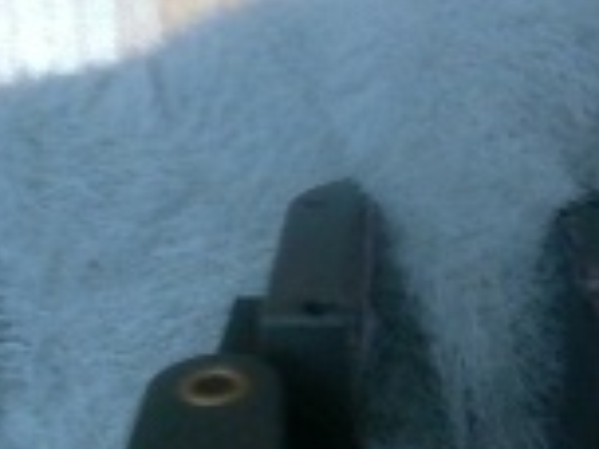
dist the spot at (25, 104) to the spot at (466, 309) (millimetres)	72
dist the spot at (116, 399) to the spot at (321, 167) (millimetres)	33
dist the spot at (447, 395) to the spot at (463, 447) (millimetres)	6
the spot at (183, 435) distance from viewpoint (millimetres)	61
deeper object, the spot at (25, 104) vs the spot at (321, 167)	spot at (25, 104)
